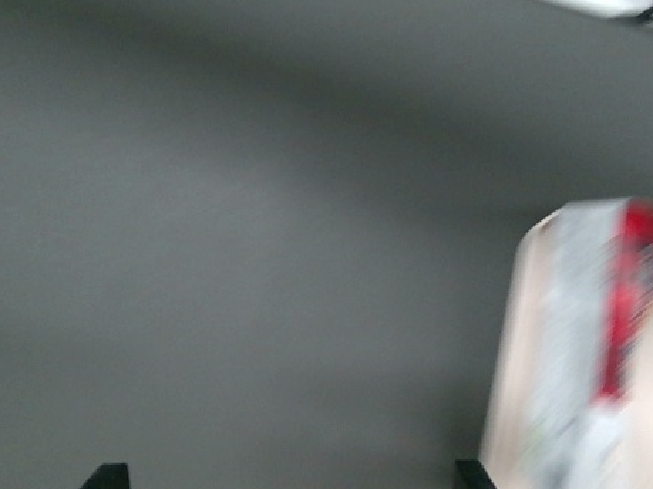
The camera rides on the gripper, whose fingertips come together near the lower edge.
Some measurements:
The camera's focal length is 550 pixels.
Which way should the end effector shift to line up with the box near 602,354, left or right?
Answer:
Right, judging by the image.
Give the along-axis distance from the fingertip plane to the box near 602,354.
Answer:
Close to 19.3 cm.
